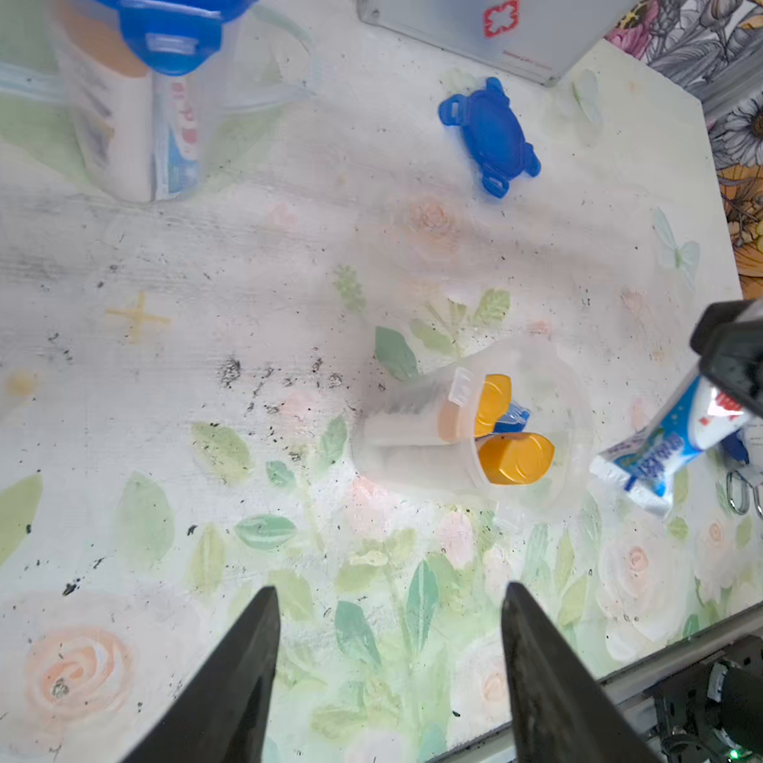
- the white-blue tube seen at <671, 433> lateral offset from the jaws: right by 93 mm
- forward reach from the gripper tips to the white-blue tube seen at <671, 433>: 57 mm
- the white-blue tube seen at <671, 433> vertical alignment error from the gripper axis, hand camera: up by 5 mm
